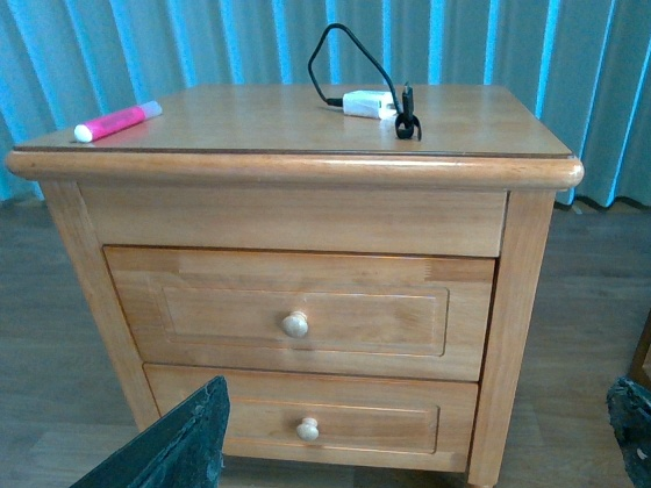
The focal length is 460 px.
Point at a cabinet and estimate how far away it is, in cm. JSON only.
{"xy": [292, 214], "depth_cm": 39.9}
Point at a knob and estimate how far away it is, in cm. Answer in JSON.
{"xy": [297, 324], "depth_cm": 44.3}
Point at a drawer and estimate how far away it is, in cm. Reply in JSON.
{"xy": [384, 320], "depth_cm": 45.3}
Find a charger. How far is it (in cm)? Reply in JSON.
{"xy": [369, 103], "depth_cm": 48.0}
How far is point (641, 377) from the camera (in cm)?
80.0
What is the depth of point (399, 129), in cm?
40.3
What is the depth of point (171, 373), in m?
0.517
